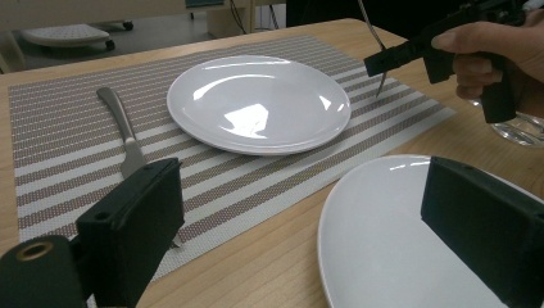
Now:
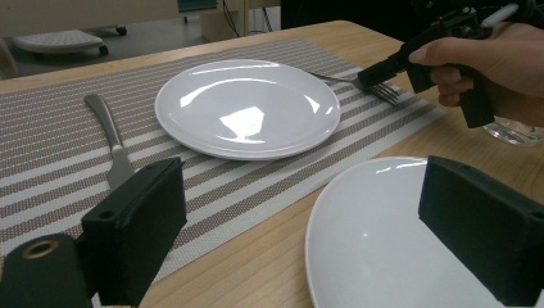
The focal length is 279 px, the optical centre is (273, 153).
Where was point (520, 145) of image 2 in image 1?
[530, 146]
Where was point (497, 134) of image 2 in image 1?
[507, 135]
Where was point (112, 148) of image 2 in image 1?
[125, 140]
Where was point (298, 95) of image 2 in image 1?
[308, 92]
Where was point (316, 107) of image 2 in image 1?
[327, 104]
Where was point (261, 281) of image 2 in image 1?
[273, 274]
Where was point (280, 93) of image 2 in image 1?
[290, 89]
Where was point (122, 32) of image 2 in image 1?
[129, 27]
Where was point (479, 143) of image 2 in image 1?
[488, 143]
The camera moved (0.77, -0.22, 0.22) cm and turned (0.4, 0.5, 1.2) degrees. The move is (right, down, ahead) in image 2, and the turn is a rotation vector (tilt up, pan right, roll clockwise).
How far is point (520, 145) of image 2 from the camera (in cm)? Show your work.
Match in image 1: (530, 146)
Lens distortion: small
With the camera's turn undone = (530, 146) rotated by (-0.4, -0.5, -1.2) degrees = (525, 143)
Parallax in x = 525 - 520 = 5 px, too small to triangulate
Depth ≈ 31.2 cm
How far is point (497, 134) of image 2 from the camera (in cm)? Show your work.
Match in image 1: (507, 135)
Lens distortion: small
With the camera's turn undone = (507, 135) rotated by (-0.4, -0.5, -1.2) degrees = (502, 132)
Parallax in x = 502 - 497 = 5 px, too small to triangulate
Depth ≈ 32.2 cm
